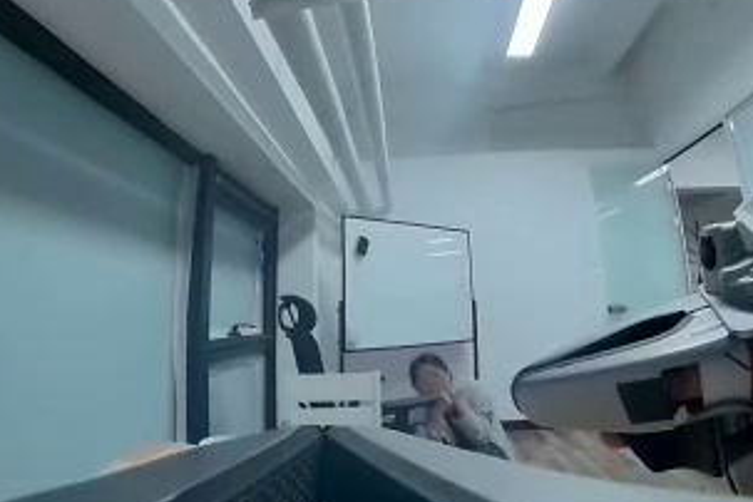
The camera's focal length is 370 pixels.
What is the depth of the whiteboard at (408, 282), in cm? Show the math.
Real size ≈ 85.6 cm
Opposite edges: (408, 224), (408, 344)
Size in pixels = 344 - 224 = 120 px
Depth = focal length · real size / size in pixels = 370 · 85.6 / 120 = 263.9 cm
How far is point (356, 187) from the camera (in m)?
2.781
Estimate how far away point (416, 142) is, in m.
3.447
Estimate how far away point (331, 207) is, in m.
2.874
